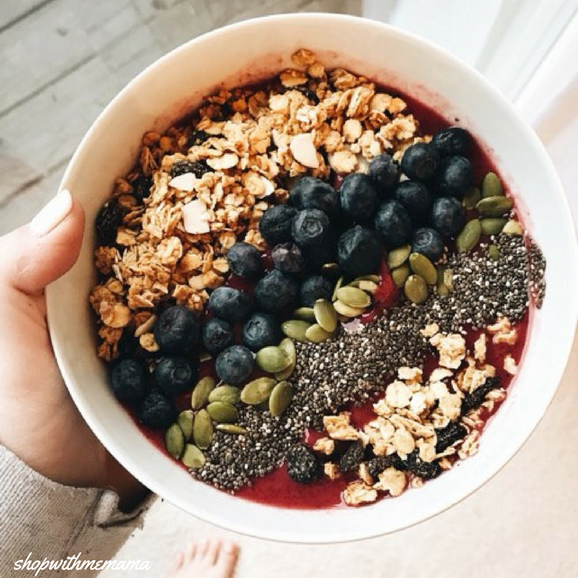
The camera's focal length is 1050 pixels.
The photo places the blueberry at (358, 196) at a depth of 12.2 in.
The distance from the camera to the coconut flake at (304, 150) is 12.5 in.
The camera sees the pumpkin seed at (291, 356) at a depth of 12.5 in.
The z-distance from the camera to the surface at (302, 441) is 12.5 in.
